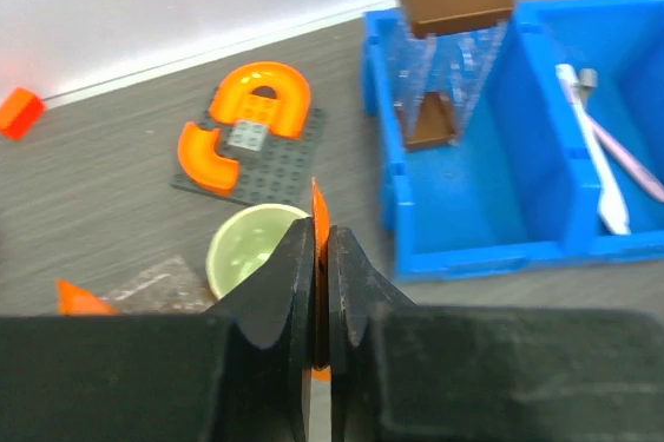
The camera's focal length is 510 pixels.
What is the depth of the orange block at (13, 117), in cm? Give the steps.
Physical span ≈ 5.2 cm
Opposite edges: (1, 133), (33, 93)
Span in the image = √((33 − 1)² + (133 − 93)²) = 51 px
Distance = focal length × physical span / span in the image = 510 × 5.2 / 51 = 52.0 cm
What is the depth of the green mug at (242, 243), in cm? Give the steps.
Physical span ≈ 7.5 cm
Opposite edges: (208, 281), (280, 203)
Span in the image = √((280 − 208)² + (281 − 203)²) = 106 px
Distance = focal length × physical span / span in the image = 510 × 7.5 / 106 = 36.1 cm
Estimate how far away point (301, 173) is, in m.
0.515
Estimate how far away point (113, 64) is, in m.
0.580
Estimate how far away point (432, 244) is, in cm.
48.6
